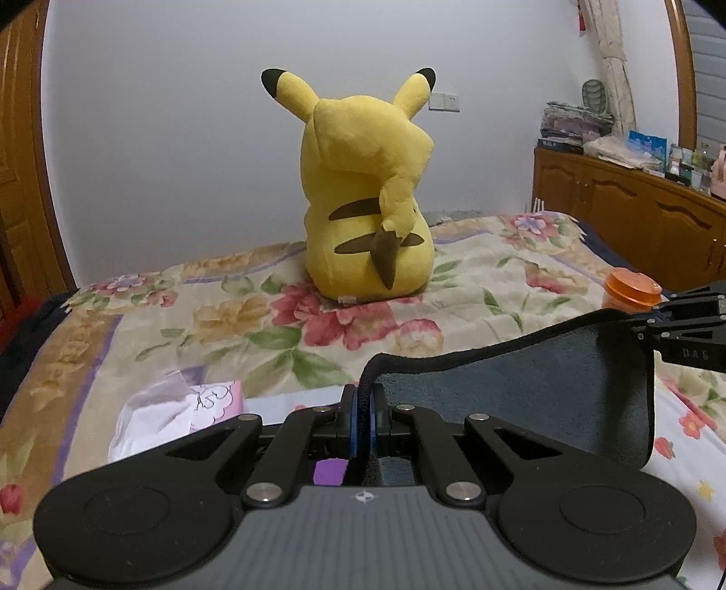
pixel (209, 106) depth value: 1.110 meters
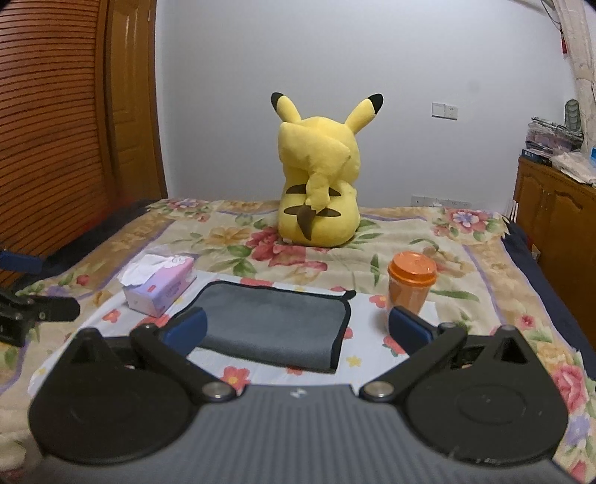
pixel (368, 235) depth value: 0.824 meters
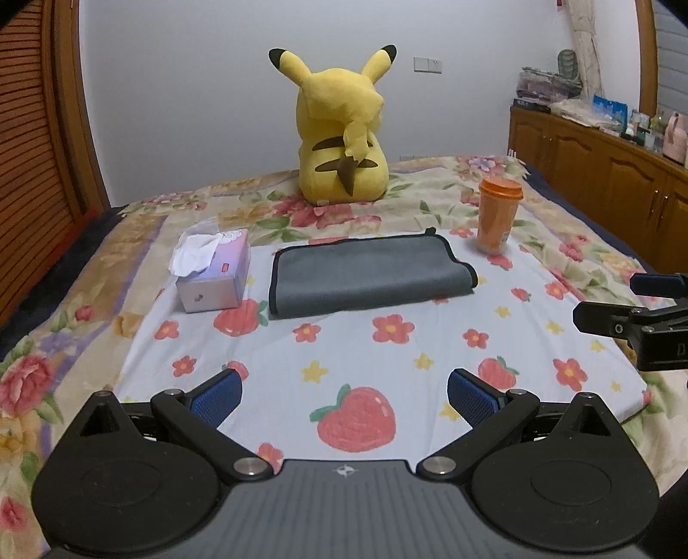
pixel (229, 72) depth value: 1.263 meters
